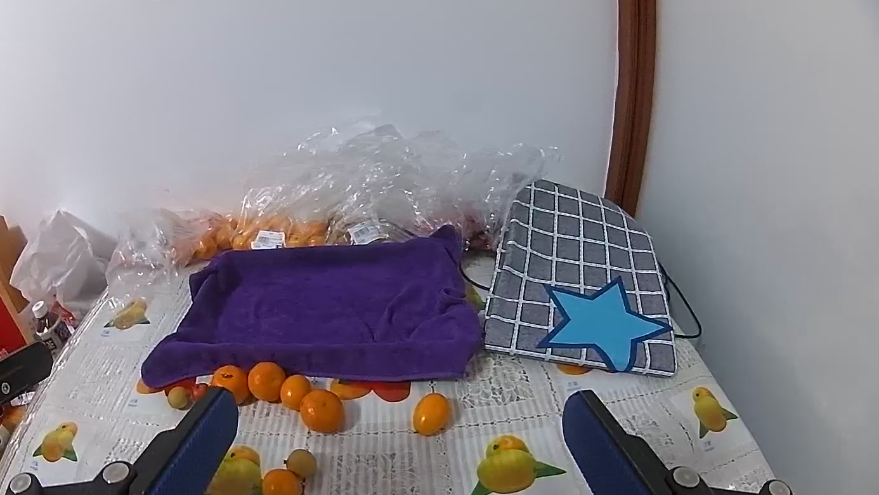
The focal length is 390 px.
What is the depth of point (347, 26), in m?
0.54
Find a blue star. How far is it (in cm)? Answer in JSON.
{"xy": [600, 319], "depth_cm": 42.0}
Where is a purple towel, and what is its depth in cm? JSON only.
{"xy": [378, 310], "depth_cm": 48.8}
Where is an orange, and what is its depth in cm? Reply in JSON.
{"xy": [322, 414], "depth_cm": 33.4}
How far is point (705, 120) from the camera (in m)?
0.42
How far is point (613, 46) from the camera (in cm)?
54.6
